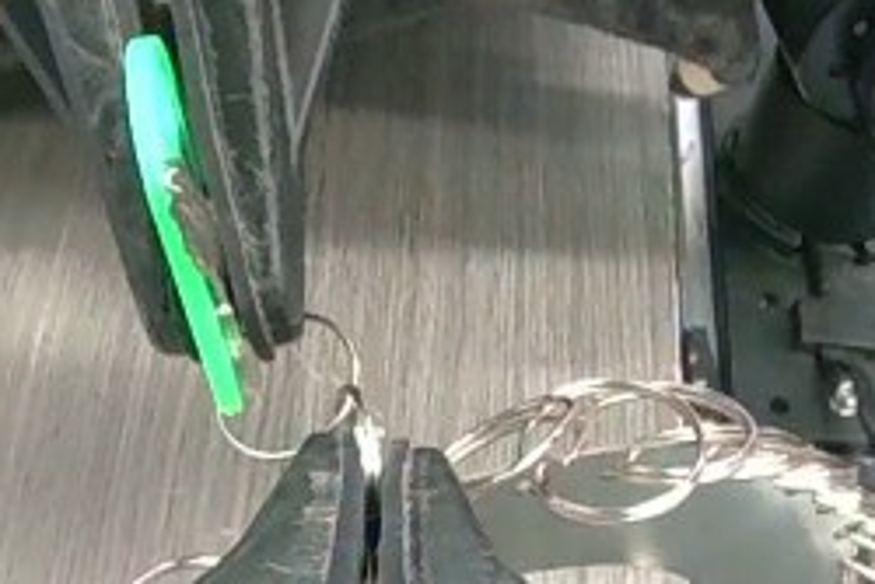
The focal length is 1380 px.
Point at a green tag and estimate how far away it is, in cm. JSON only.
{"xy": [152, 78], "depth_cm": 14.1}
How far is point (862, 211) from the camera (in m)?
0.43
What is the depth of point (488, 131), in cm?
49.0
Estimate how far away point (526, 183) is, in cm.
47.8
